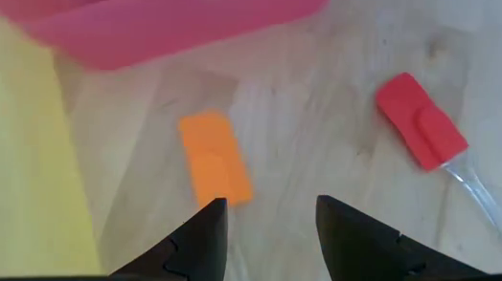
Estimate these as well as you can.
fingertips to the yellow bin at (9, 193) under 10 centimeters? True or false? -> False
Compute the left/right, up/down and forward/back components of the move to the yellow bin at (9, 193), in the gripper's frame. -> Left: 14.8 centimeters, then down: 3.0 centimeters, then forward: 6.7 centimeters
